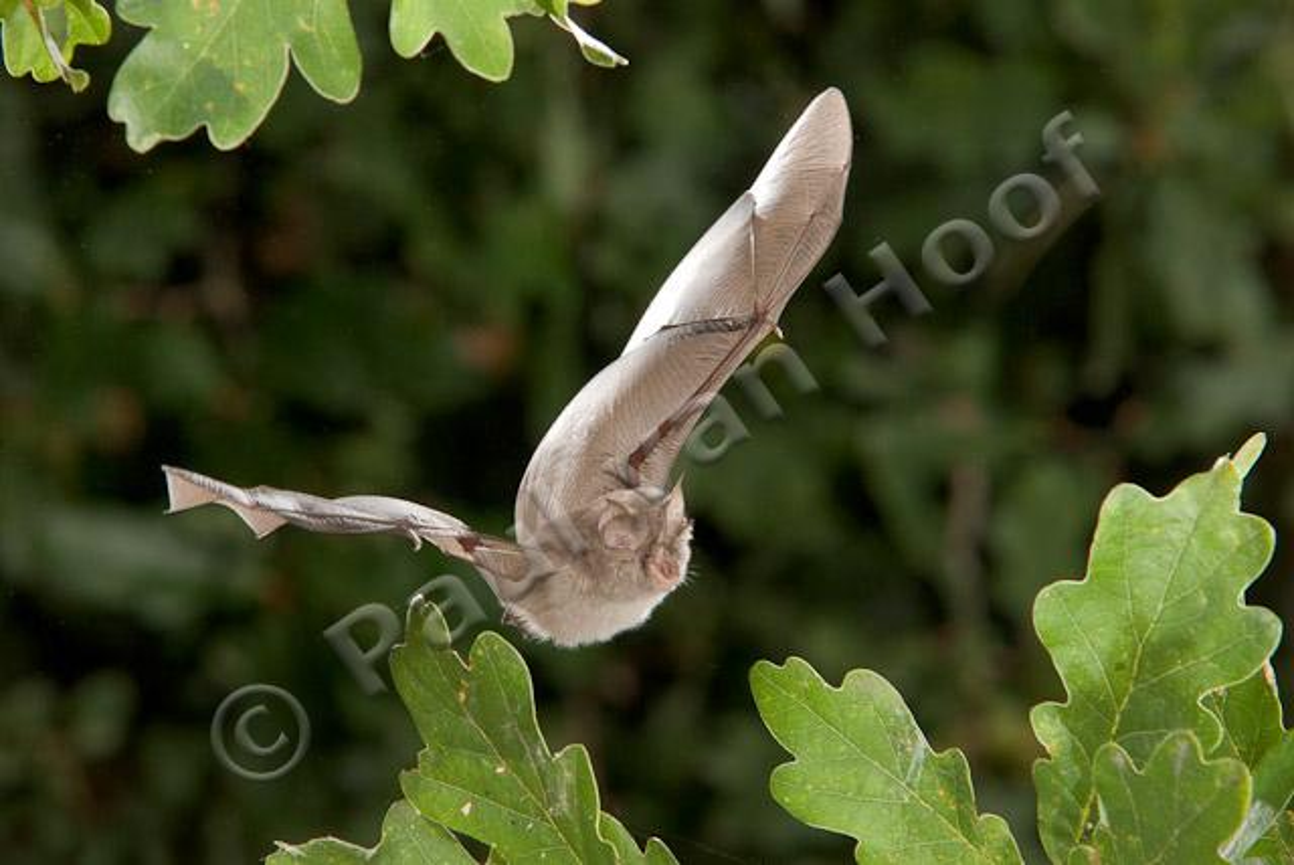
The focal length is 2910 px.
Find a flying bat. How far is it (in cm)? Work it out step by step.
Location: (619, 417)
Edge pixels: (455, 556), (850, 156)
Size in the image = sqrt((850 - 455)^2 + (556 - 156)^2) = 562 px
True size: about 16.5 cm
Depth = focal length * true size / size in the image = 2910 * 16.5 / 562 = 85.4 cm
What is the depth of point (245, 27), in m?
1.034
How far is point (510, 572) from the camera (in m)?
0.850
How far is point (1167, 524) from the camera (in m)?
0.961
